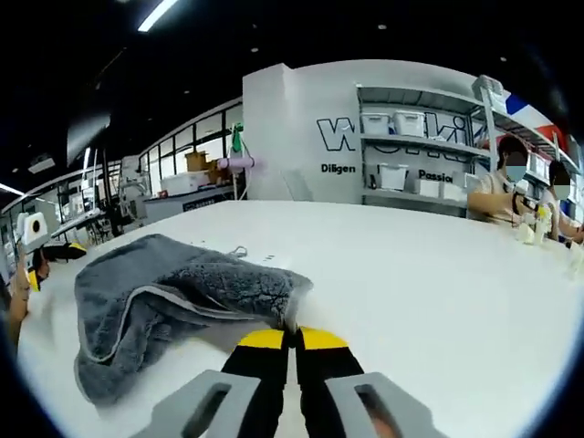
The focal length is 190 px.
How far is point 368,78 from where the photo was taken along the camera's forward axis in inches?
65.17

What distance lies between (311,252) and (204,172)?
235.9 cm

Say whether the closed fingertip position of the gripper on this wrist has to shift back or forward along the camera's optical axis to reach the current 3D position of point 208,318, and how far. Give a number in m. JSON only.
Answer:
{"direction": "forward", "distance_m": 0.051}

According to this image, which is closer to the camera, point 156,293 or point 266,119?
point 156,293

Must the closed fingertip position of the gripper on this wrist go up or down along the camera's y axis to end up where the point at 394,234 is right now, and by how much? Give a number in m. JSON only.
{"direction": "up", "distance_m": 0.054}

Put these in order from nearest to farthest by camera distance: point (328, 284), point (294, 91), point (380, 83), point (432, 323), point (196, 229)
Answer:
point (432, 323) → point (328, 284) → point (196, 229) → point (380, 83) → point (294, 91)

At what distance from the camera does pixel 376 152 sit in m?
1.92

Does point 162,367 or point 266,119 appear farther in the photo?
point 266,119

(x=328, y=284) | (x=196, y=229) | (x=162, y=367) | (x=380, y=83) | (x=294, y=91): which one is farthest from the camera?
(x=294, y=91)

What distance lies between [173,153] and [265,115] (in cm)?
283.0

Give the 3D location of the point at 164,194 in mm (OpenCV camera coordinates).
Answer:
(-1656, -511, 2021)

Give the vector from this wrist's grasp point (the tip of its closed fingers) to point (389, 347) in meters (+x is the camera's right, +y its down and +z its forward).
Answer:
(0.082, 0.054, 0.019)

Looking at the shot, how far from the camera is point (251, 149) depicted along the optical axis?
254.7 cm

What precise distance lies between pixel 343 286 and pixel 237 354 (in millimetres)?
207

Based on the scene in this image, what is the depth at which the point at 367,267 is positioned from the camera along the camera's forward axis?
0.30 m

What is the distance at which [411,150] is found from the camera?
1752 millimetres

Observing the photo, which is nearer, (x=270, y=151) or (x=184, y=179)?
(x=184, y=179)

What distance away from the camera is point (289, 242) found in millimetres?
421

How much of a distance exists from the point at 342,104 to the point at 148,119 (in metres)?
3.92

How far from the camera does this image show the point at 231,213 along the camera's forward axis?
759 mm

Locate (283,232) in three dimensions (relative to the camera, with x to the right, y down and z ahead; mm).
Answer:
(-27, -6, 486)

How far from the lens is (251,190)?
8.977 feet

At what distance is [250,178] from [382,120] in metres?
1.95

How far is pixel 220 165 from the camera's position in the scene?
2.11 meters

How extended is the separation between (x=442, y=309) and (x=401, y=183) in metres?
1.92

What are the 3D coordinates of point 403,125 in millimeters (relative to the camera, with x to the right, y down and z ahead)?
(1158, -1152, 1538)

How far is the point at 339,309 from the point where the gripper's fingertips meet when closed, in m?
0.10
